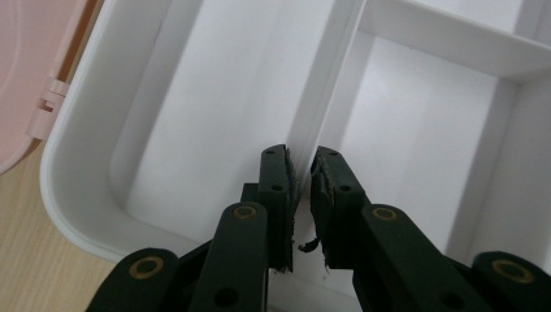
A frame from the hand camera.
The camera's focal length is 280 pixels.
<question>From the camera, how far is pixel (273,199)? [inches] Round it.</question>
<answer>3 in</answer>
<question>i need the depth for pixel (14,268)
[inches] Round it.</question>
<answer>8 in</answer>
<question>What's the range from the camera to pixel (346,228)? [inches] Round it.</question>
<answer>3 in</answer>
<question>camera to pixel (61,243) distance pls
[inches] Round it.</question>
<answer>8 in</answer>
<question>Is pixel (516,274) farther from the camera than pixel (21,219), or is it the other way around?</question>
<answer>Pixel (21,219)</answer>
